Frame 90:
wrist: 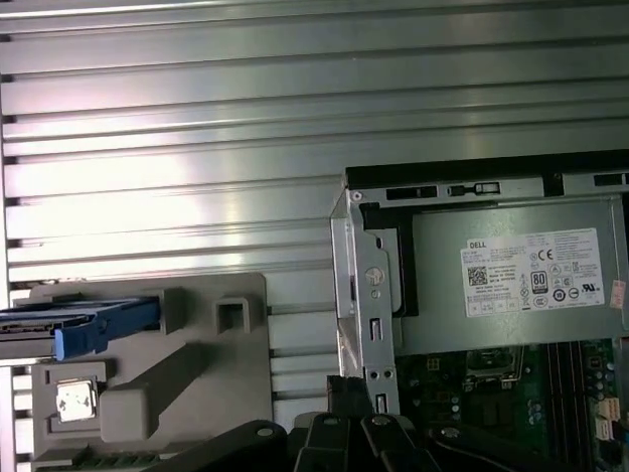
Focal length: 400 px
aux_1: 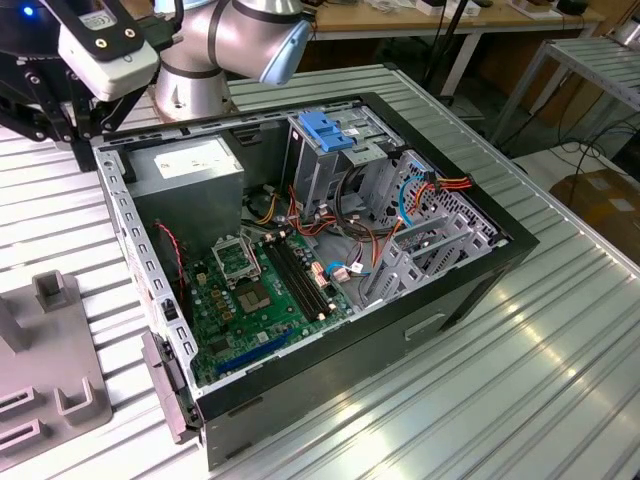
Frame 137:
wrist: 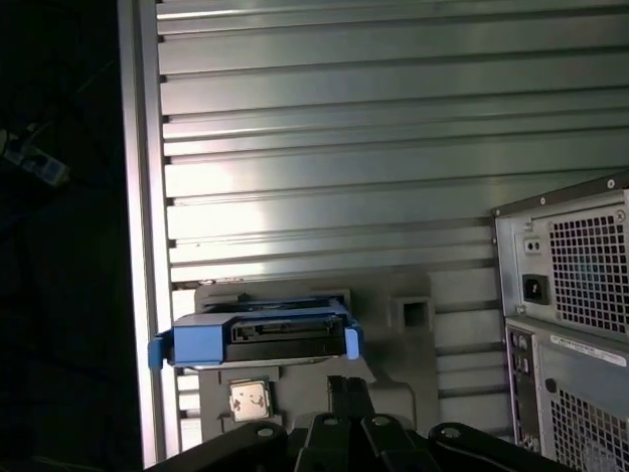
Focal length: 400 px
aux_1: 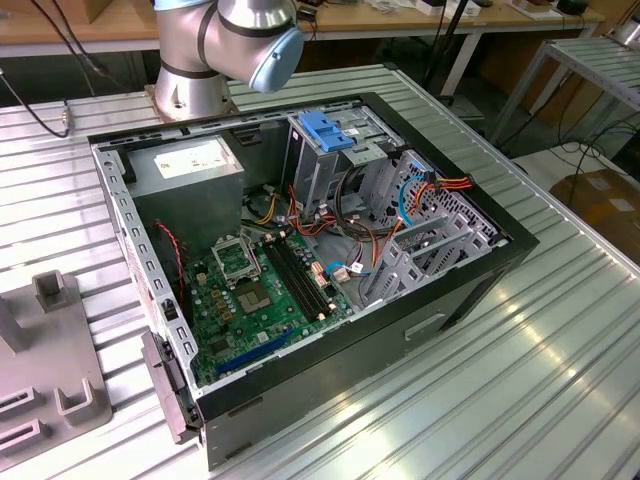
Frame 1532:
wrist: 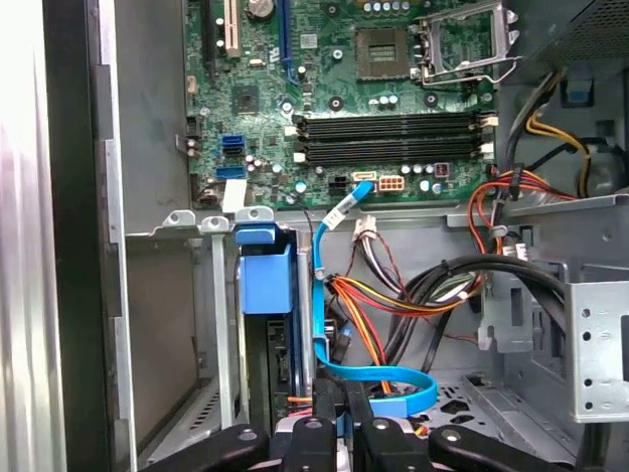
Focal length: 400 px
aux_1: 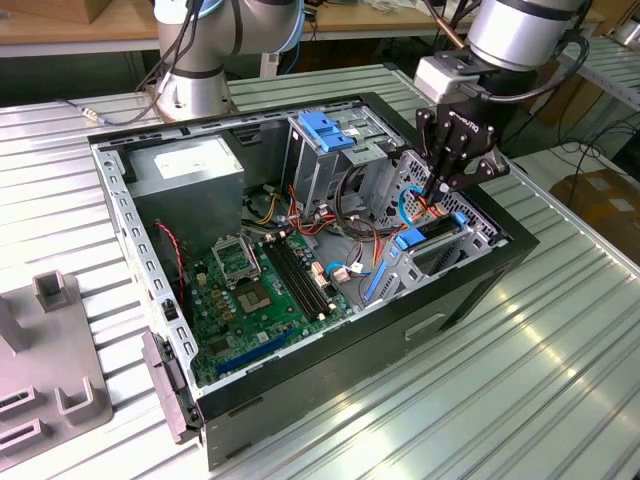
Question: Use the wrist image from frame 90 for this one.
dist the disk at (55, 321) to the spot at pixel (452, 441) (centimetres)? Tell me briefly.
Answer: It comes to 21.7 cm.

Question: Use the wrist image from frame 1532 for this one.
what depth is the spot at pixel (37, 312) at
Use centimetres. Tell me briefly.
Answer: Maybe 16.5 cm.

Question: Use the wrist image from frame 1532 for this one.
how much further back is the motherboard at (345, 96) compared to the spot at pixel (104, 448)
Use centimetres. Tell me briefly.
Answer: The gap is 15.3 cm.

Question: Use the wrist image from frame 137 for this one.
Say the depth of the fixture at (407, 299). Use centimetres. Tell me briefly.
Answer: It's 33.3 cm away.

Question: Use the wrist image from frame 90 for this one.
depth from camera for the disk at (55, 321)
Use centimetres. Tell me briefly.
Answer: 22.2 cm.

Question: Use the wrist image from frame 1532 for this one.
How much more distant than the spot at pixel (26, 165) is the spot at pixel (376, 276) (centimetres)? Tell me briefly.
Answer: I'd say 13.6 cm.

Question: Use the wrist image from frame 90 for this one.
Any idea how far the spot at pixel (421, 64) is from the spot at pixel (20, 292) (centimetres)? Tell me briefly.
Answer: Straight line: 44.0 cm.

